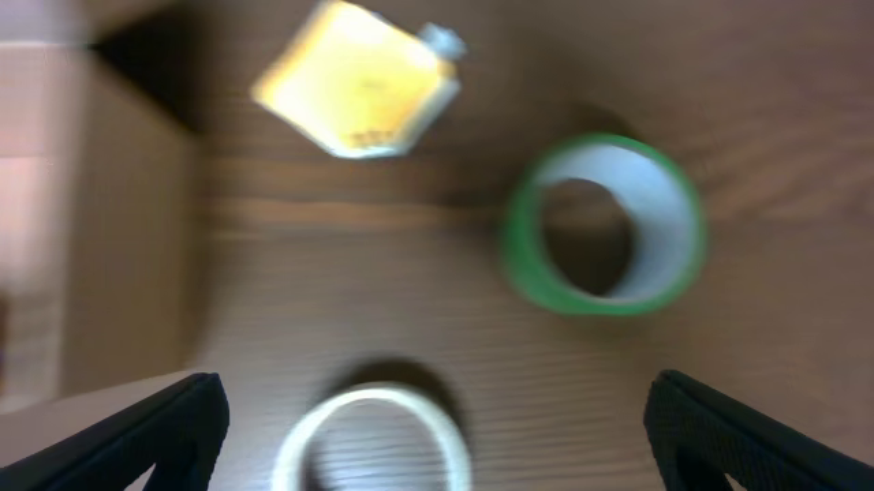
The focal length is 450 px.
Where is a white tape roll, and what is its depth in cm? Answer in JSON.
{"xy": [396, 394], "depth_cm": 23.7}
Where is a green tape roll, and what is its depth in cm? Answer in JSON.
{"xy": [605, 158], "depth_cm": 23.8}
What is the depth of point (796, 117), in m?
0.279
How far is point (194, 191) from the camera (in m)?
0.258
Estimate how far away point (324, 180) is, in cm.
26.6
